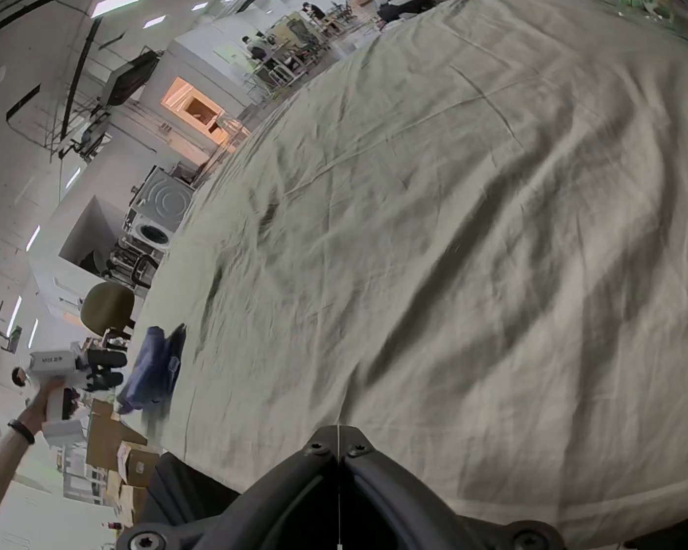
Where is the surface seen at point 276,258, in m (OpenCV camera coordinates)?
(-0.075, -0.019, 0.303)

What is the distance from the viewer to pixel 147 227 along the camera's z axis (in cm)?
234.4

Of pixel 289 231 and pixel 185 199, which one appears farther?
pixel 185 199

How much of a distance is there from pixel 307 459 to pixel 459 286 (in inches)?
4.85

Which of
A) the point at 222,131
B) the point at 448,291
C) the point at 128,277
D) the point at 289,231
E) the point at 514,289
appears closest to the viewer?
the point at 514,289

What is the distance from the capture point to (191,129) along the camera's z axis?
615.6 centimetres

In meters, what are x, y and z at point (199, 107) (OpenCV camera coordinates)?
(-3.691, -4.511, 5.849)

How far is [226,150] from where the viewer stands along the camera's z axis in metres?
5.403

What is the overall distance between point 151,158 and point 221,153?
248.2 cm

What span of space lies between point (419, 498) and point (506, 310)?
10.7 centimetres

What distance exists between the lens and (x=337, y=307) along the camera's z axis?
20.7 centimetres

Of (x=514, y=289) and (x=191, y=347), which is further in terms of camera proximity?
(x=191, y=347)

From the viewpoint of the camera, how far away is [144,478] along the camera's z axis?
1212 mm

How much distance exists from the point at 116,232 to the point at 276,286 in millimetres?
7883

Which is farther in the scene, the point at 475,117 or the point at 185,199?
the point at 185,199

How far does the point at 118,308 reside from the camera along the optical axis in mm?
1483

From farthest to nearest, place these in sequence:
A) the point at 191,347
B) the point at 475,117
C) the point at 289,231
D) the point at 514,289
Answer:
the point at 191,347 → the point at 289,231 → the point at 475,117 → the point at 514,289

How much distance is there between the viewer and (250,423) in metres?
0.211

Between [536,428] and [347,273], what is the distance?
16.6 centimetres

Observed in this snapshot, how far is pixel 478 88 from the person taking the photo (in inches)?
9.00

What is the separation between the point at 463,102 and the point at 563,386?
10.42 inches

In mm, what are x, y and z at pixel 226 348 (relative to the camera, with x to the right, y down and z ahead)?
(-133, 81, 289)

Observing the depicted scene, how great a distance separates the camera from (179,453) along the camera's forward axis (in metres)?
0.274
